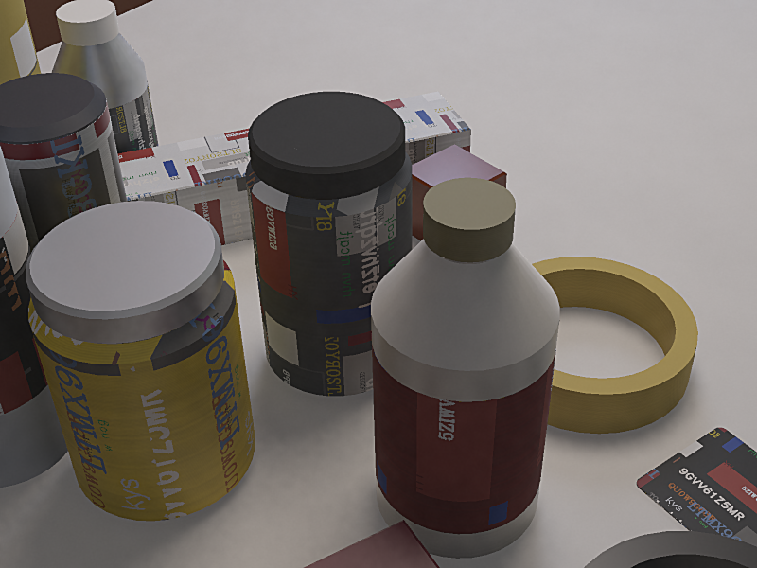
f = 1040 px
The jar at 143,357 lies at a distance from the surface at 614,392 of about 19.8 centimetres.
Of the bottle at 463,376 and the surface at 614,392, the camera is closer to the bottle at 463,376.
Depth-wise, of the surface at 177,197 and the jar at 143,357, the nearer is the jar at 143,357.
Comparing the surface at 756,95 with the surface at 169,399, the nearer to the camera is the surface at 169,399.
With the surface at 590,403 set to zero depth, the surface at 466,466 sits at -7.2 centimetres.
